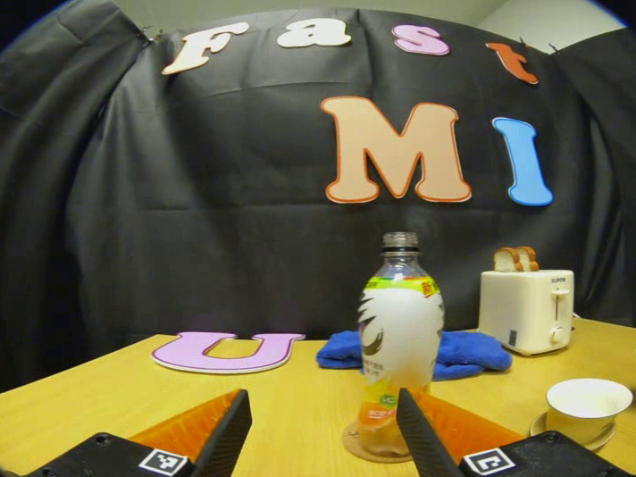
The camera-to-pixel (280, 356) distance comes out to 465 mm.
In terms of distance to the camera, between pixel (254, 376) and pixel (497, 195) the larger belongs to pixel (497, 195).
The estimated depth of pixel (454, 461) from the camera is 57 mm.
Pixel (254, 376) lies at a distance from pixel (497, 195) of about 737 mm.
